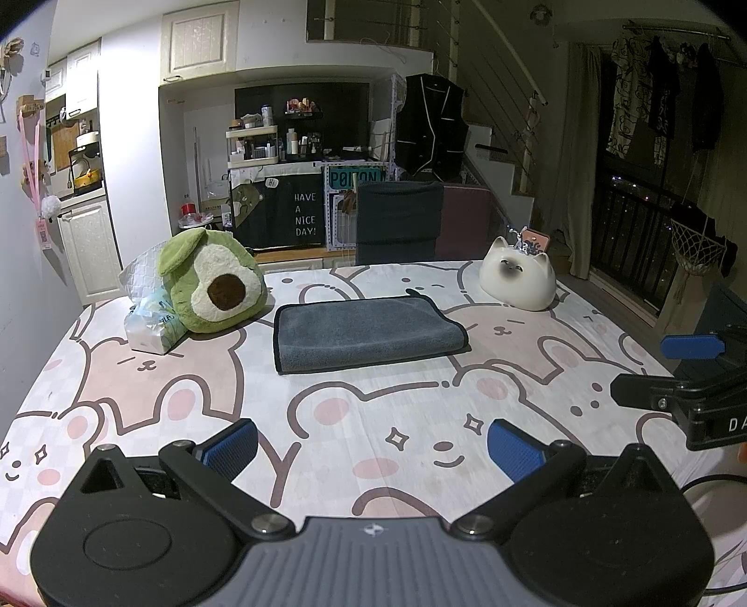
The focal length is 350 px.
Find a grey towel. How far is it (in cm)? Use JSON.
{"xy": [369, 333], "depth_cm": 55.6}
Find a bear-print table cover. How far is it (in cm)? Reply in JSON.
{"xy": [374, 411], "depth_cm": 43.5}
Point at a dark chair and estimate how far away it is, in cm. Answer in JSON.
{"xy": [399, 224], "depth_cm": 138.2}
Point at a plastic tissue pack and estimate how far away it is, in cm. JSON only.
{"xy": [152, 322], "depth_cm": 48.0}
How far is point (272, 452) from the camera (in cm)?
37.2
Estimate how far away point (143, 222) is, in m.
1.78
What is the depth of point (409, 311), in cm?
62.4
